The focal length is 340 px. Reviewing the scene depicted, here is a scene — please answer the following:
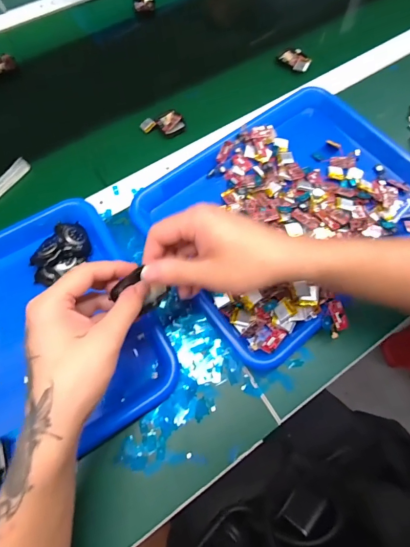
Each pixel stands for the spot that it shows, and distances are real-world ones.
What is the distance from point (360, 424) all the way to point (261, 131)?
1.456 ft

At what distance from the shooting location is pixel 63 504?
0.861ft

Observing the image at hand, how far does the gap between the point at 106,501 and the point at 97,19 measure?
0.850 meters

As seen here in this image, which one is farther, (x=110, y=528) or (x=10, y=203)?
(x=10, y=203)

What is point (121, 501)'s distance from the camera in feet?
1.124

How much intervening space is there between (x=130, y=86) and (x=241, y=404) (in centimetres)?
77.9

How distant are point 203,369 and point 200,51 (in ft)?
4.147

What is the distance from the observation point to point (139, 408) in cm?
35.6

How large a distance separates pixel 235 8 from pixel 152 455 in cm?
142.0

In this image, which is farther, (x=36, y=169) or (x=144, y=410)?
(x=36, y=169)

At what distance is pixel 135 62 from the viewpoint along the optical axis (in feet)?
2.493

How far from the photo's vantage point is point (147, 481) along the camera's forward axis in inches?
13.65

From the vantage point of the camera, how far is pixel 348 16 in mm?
1007

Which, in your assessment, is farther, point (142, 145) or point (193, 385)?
point (142, 145)

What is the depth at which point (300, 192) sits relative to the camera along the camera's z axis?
1.352 feet

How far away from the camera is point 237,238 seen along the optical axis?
0.880 ft

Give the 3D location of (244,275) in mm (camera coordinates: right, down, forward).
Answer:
(31, 0, 270)

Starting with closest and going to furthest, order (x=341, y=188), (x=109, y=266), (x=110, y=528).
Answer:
(x=109, y=266)
(x=110, y=528)
(x=341, y=188)

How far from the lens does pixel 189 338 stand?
1.255 ft

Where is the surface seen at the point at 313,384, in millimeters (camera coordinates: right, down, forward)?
(114, 112, 371)

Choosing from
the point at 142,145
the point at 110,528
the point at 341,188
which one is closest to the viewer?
the point at 110,528

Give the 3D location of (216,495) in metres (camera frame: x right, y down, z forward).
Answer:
(0.014, 0.243, 0.419)

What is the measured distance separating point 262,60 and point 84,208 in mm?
374
